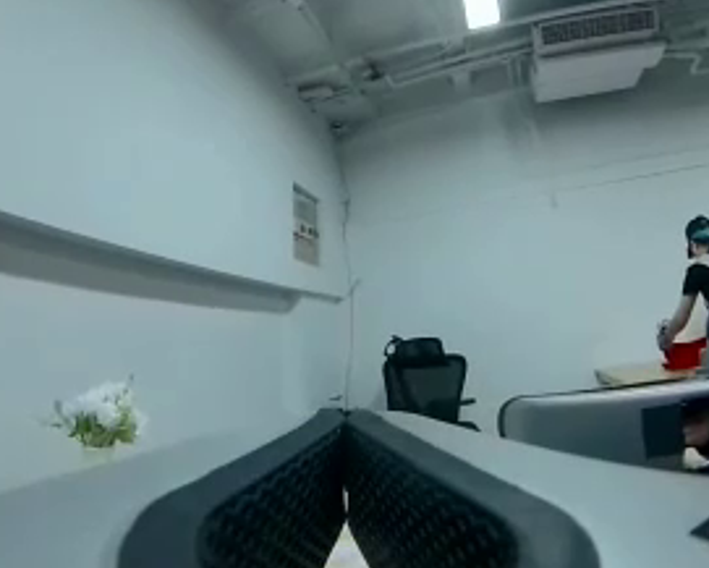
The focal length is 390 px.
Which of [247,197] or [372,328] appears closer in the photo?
[247,197]

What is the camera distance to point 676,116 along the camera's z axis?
252.4 cm

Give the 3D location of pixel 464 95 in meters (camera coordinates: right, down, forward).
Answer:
(0.990, -1.635, 3.151)

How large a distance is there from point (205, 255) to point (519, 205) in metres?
2.38

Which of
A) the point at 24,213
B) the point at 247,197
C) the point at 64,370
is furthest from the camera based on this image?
the point at 247,197

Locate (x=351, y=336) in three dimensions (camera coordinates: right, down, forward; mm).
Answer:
(-21, 439, 3316)

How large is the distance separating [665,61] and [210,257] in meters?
3.85

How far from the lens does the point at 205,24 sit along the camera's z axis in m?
1.78

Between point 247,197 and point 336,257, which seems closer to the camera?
point 247,197

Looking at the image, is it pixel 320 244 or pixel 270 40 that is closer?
pixel 270 40

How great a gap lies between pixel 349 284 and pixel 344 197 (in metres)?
0.78

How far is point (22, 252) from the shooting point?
3.512 ft

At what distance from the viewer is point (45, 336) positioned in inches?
45.18

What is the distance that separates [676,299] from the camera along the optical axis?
8.194ft

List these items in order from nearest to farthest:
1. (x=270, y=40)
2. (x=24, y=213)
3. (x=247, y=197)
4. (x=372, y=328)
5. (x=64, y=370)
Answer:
1. (x=24, y=213)
2. (x=64, y=370)
3. (x=247, y=197)
4. (x=270, y=40)
5. (x=372, y=328)

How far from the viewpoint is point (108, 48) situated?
47.73 inches

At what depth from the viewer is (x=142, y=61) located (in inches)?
54.72

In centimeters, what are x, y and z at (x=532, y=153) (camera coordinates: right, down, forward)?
(145.8, -102.4, 293.1)

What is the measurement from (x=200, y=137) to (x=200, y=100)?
0.21 metres

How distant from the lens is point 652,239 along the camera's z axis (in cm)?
258.2

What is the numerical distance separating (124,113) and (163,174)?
30.4 centimetres

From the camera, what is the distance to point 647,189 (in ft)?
8.55

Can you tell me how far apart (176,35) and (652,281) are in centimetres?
346.8
